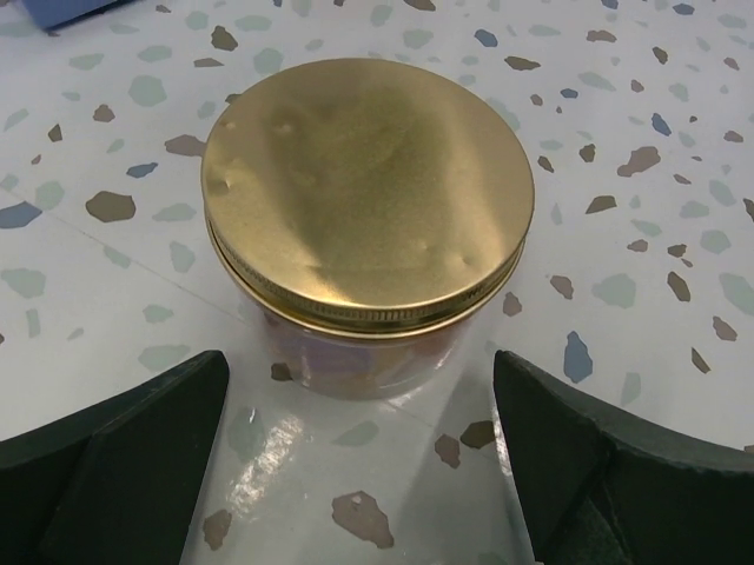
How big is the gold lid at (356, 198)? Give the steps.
Real span ≈ 7.7 cm
Edges: (204, 198), (533, 198)
Span in the image = 533 - 204 = 329 px
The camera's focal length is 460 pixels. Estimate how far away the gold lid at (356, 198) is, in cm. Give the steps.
Depth = focal length * real span / span in the image = 460 * 7.7 / 329 = 10.8 cm
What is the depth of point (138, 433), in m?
0.09
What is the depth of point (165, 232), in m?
0.17
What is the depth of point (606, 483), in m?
0.08
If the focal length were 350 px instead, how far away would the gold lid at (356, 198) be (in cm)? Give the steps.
Depth = focal length * real span / span in the image = 350 * 7.7 / 329 = 8.2 cm
